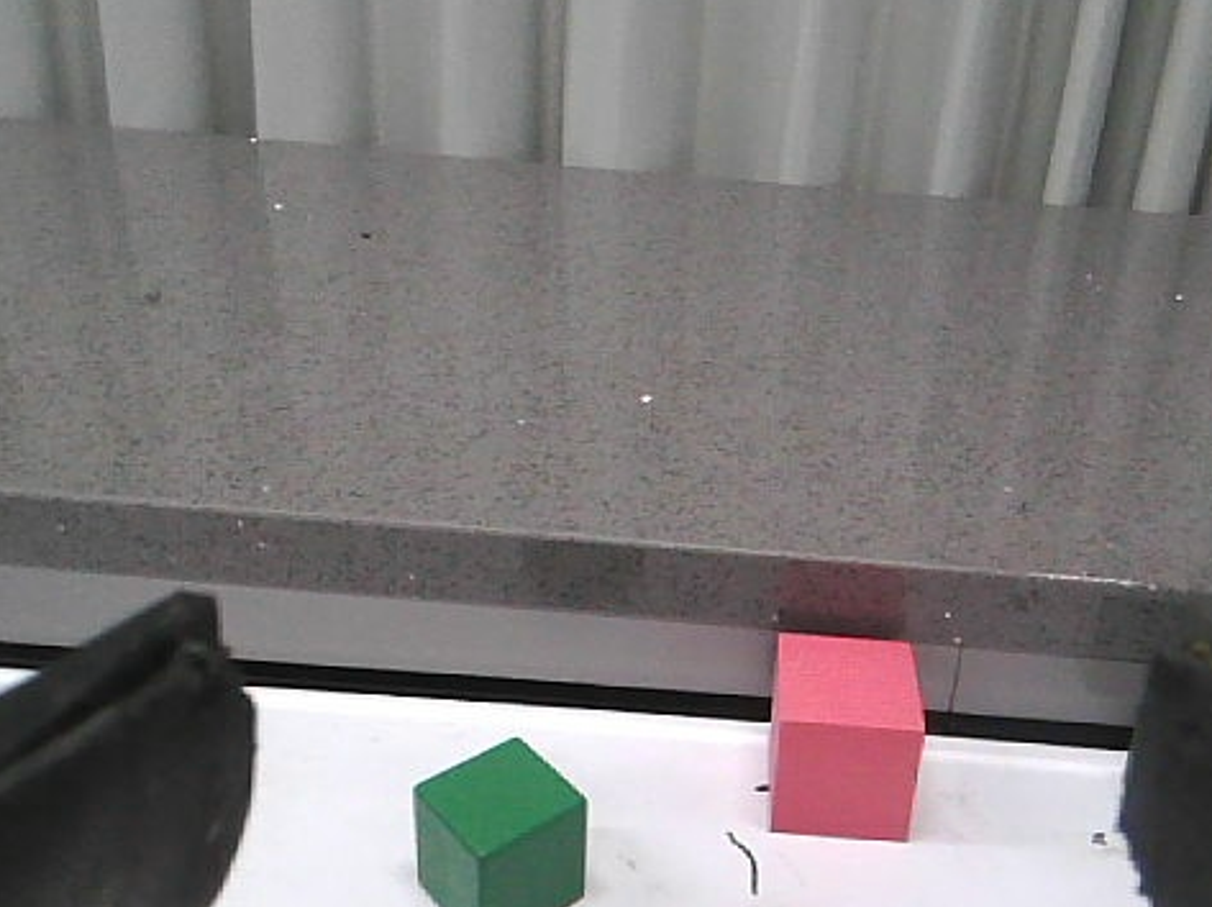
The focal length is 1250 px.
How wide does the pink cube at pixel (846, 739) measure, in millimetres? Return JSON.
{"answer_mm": 61}
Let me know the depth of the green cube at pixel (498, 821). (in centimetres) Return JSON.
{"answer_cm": 46}
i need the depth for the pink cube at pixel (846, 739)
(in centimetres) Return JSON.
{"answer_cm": 51}
